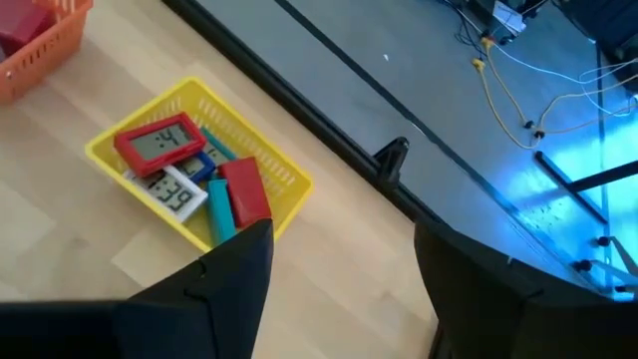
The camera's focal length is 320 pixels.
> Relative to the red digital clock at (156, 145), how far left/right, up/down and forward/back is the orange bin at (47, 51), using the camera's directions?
left: 0.092 m, up: 0.077 m, forward: 0.004 m
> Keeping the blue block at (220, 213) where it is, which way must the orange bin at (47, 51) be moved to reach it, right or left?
right
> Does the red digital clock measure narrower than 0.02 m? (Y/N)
N
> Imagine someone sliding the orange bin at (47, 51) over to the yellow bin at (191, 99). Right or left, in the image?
right
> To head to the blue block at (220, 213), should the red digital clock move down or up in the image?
down
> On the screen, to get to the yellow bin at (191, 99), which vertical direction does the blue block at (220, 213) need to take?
up
